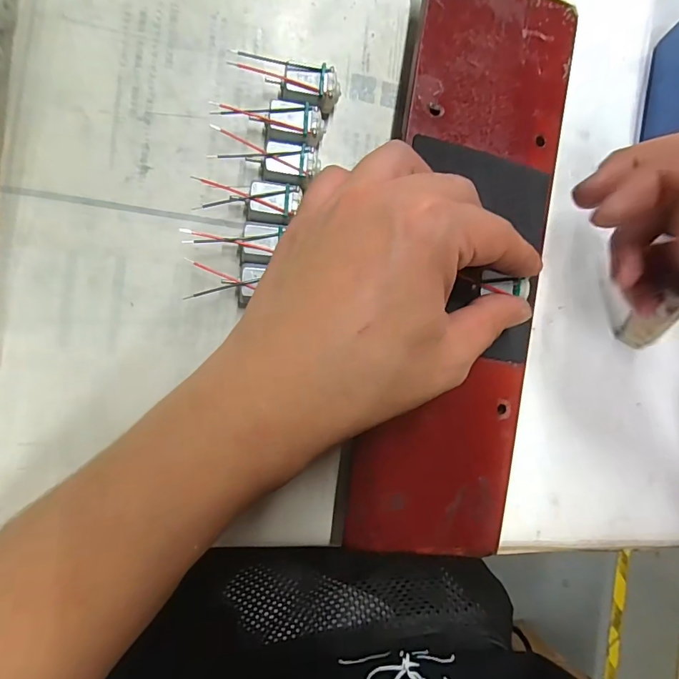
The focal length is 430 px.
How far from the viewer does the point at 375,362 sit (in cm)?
13.8

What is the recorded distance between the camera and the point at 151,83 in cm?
20.5

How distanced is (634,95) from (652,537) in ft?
0.911

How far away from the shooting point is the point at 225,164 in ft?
0.708

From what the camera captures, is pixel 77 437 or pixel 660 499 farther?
pixel 660 499

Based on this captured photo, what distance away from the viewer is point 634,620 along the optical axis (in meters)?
1.202

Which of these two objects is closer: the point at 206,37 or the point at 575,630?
the point at 206,37

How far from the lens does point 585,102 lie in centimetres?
26.6

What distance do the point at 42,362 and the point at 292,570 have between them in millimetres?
199

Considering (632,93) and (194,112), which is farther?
(632,93)

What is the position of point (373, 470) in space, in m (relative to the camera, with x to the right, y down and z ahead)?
(0.016, 0.063, 0.206)

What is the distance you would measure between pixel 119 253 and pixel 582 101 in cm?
28.2

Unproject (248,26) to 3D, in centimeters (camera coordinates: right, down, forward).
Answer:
(-4.5, -15.6, 21.5)

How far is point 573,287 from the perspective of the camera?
0.854 ft

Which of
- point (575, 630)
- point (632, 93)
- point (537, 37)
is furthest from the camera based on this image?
point (575, 630)

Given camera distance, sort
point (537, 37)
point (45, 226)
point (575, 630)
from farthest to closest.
point (575, 630), point (537, 37), point (45, 226)

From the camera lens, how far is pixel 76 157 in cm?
19.7

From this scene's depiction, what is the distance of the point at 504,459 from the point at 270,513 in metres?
0.123

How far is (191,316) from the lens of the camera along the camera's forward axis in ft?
0.686

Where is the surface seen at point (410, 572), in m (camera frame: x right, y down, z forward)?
(0.046, 0.151, 0.279)

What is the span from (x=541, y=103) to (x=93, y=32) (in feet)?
0.721

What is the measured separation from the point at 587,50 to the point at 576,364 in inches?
7.71

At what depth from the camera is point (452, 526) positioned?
215 millimetres
